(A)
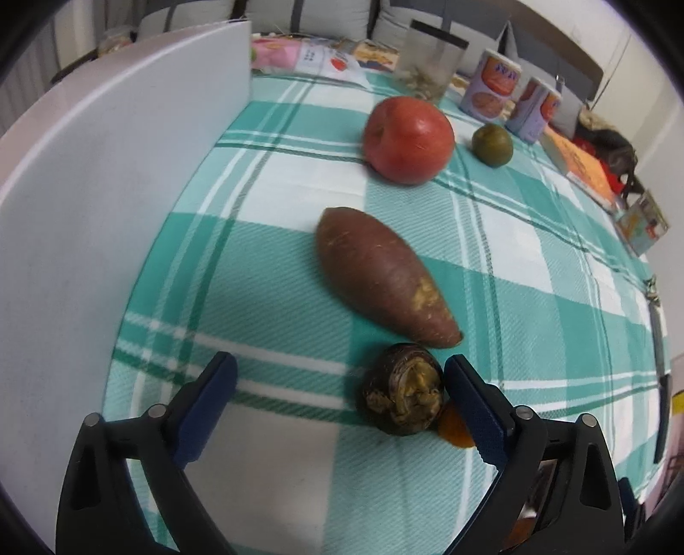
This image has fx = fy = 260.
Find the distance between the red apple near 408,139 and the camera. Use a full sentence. From the lens, the red apple near 408,139 is about 14.7 centimetres away.
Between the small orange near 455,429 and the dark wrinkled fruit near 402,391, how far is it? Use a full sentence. The 3D distance between the dark wrinkled fruit near 402,391 and the small orange near 455,429 comes to 3.4 centimetres.
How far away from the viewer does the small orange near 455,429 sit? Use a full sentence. From the lens, the small orange near 455,429 is about 9.6 centimetres away.
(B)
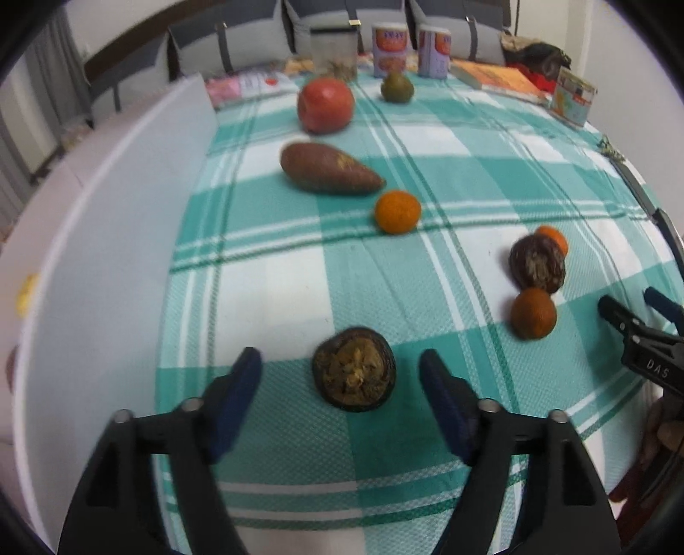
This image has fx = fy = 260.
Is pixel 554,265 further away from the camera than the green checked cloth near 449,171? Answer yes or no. No
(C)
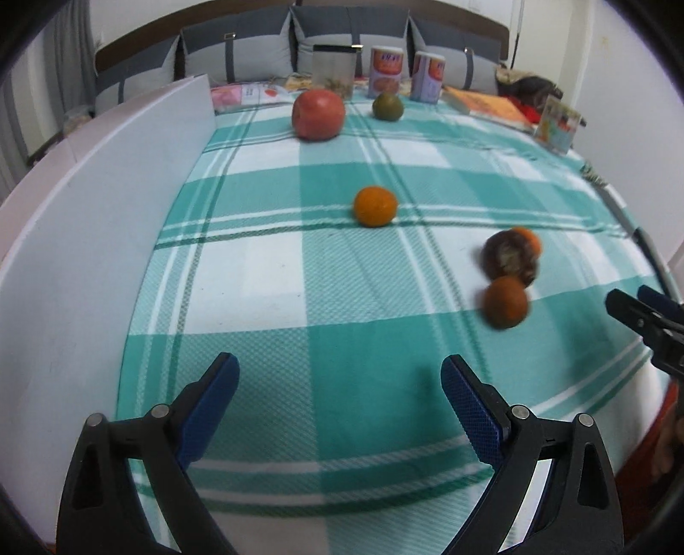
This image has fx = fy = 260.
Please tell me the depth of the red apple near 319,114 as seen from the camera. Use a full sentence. The camera depth at the red apple near 319,114 is 25.1 centimetres.
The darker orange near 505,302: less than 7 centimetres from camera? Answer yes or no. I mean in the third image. No
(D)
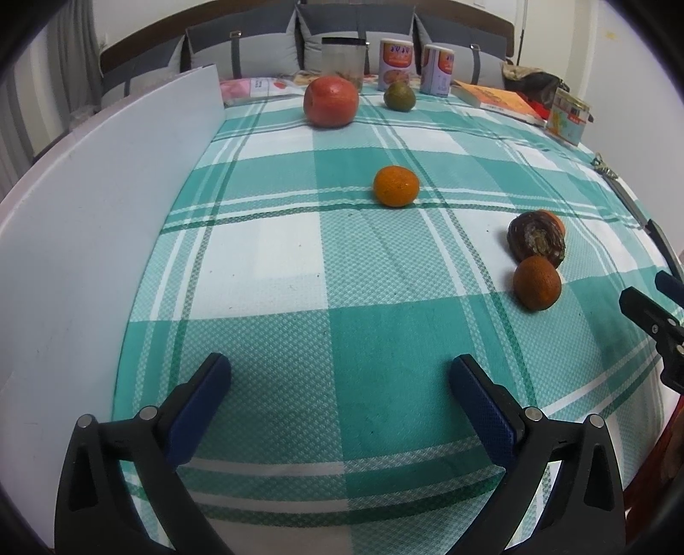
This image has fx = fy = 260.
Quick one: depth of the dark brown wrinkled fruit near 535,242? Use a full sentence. The image puts the dark brown wrinkled fruit near 535,242 at a depth of 13.4 centimetres.
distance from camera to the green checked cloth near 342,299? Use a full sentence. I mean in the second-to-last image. The camera depth at the green checked cloth near 342,299 is 15.3 centimetres.
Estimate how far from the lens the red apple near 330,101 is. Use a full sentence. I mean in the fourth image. From the lens, the red apple near 330,101 is about 23.9 centimetres away.
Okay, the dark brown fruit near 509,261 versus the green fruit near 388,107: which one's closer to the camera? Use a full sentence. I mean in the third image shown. Between the dark brown fruit near 509,261 and the green fruit near 388,107, the one closer to the camera is the dark brown fruit.
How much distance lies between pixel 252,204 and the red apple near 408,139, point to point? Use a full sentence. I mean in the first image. Measured point to point, pixel 252,204 and the red apple near 408,139 are 10.9 centimetres apart.
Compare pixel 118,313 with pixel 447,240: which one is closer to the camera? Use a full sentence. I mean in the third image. Of pixel 118,313 and pixel 447,240, the shallower in depth is pixel 118,313.
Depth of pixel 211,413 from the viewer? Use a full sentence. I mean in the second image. Pixel 211,413 sits 6.9 centimetres from the camera.
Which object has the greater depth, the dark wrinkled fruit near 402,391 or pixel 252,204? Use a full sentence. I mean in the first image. Given the dark wrinkled fruit near 402,391 and pixel 252,204, the farther one from the lens is pixel 252,204.
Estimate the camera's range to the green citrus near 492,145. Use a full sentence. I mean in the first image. The camera sees the green citrus near 492,145 at a depth of 21.2 centimetres.
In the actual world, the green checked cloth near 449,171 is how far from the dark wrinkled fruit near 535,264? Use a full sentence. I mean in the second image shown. The Euclidean distance from the green checked cloth near 449,171 to the dark wrinkled fruit near 535,264 measures 12.6 centimetres.
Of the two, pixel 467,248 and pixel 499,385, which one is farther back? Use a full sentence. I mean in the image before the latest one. Between pixel 467,248 and pixel 499,385, the more distant from the lens is pixel 467,248.
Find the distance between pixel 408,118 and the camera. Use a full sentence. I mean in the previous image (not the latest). The camera depth at pixel 408,118 is 36.6 centimetres.
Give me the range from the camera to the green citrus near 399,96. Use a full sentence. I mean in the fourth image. Measured from the camera, the green citrus near 399,96 is 30.9 centimetres away.
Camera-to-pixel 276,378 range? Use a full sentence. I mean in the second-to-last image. By my estimate, pixel 276,378 is 12.4 centimetres from the camera.
